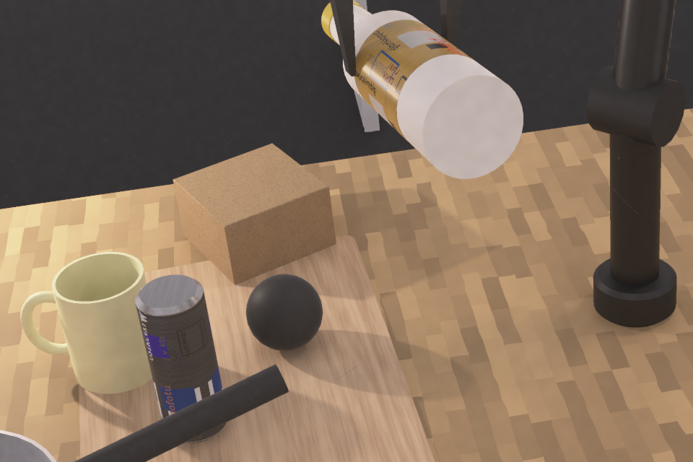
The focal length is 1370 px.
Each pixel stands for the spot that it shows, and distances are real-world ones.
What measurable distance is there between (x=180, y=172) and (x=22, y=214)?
1818 mm

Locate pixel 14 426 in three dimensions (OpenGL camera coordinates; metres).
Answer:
(-0.279, -0.164, -1.150)

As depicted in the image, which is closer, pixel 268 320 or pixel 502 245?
pixel 268 320

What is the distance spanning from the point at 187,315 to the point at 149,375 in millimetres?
162

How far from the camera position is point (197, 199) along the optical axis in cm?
130.6

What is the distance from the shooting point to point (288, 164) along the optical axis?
4.416ft

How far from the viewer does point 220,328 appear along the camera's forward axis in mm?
1235

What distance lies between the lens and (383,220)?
1369 mm

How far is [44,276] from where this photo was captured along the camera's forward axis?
53.06 inches

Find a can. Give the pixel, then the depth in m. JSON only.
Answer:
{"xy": [179, 344], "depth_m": 1.046}

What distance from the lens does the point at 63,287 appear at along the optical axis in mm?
1172

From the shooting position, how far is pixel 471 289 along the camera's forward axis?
49.20 inches

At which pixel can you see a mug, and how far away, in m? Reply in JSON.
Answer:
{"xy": [97, 324], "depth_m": 1.132}

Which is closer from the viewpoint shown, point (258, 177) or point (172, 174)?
point (258, 177)

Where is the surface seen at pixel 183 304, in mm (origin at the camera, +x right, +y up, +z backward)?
(-123, -56, -1035)

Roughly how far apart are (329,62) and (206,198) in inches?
96.39

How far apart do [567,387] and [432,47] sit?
42.8 centimetres

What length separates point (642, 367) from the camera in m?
1.128
